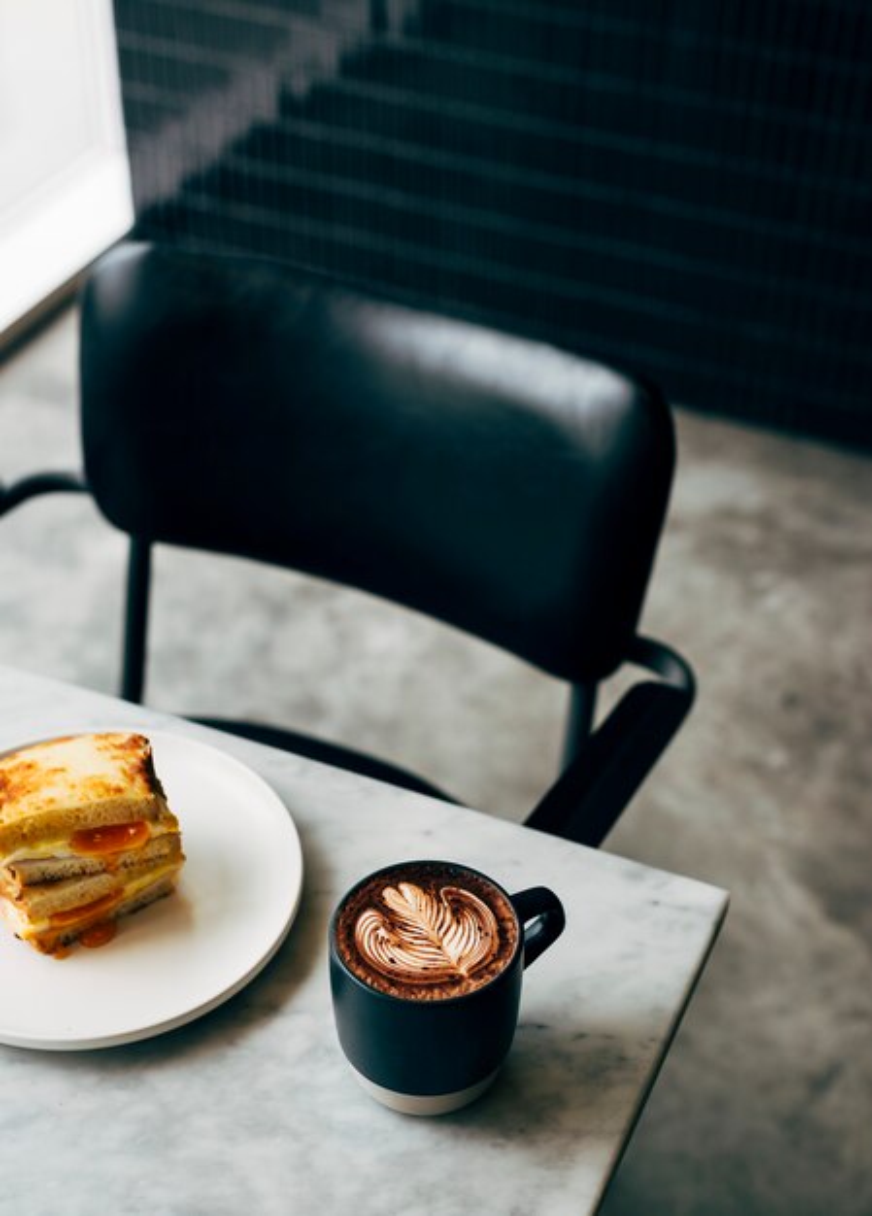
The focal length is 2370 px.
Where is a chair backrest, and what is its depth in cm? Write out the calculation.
Pixel: (373, 449)
Opposite edges: (82, 344), (653, 548)
Apparent span = √((653 − 82)² + (548 − 344)²) = 606 px
True span ≈ 39.3 cm
Depth = focal length × true span ÷ apparent span = 2370 × 39.3 ÷ 606 = 153.7 cm
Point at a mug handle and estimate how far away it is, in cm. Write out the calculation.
Pixel: (538, 919)
Opposite edges: (536, 958), (538, 886)
Apparent span = √((538 − 536)² + (958 − 886)²) = 72 px
True span ≈ 3.4 cm
Depth = focal length × true span ÷ apparent span = 2370 × 3.4 ÷ 72 = 111.9 cm
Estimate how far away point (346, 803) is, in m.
1.301
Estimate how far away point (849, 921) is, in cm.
204.5
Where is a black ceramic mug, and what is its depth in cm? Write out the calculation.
Pixel: (434, 979)
Opposite edges: (393, 1108), (469, 867)
Apparent span = √((469 − 393)² + (1108 − 867)²) = 253 px
True span ≈ 11.8 cm
Depth = focal length × true span ÷ apparent span = 2370 × 11.8 ÷ 253 = 110.5 cm
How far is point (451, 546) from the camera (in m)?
1.532
